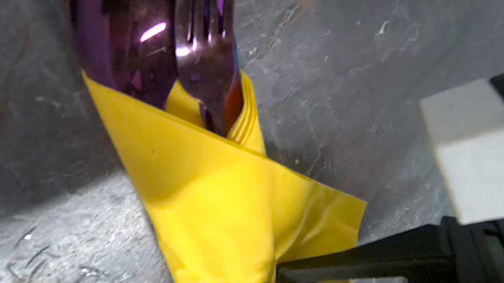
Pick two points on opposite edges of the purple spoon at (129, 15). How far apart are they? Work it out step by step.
Actual size ≈ 3.1 cm
Edge pixels: (69, 14), (173, 16)
Apparent size = √((173 − 69)² + (16 − 14)²) = 104 px
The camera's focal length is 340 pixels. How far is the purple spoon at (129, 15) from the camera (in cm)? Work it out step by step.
Distance from the camera = focal length × actual size / apparent size = 340 × 3.1 / 104 = 10.1 cm
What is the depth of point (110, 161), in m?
0.121
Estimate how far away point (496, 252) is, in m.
0.139
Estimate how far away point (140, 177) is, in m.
0.117
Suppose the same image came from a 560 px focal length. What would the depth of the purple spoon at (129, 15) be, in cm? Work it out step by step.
Distance from the camera = focal length × actual size / apparent size = 560 × 3.1 / 104 = 16.7 cm
